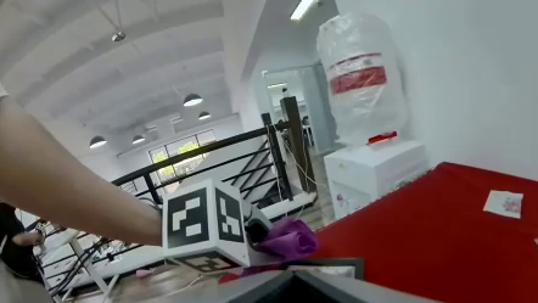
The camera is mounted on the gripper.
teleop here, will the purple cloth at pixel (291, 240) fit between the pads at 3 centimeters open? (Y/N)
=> N
